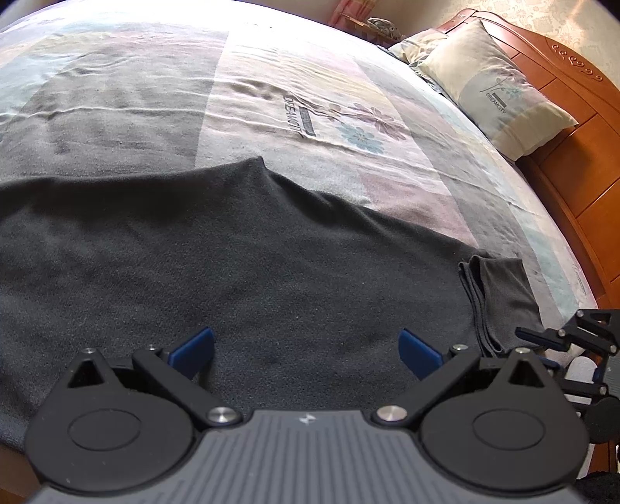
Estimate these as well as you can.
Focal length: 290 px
estimated 3D distance, the spot at pixel (x=526, y=316) to the spot at pixel (x=426, y=364): 28.1 cm
measured depth of the spot at pixel (x=219, y=24): 48.9 cm
excess range of the spot at pixel (x=469, y=197) relative to the spot at pixel (x=526, y=316): 13.6 cm
distance from camera to the spot at pixel (x=539, y=178): 78.2 cm
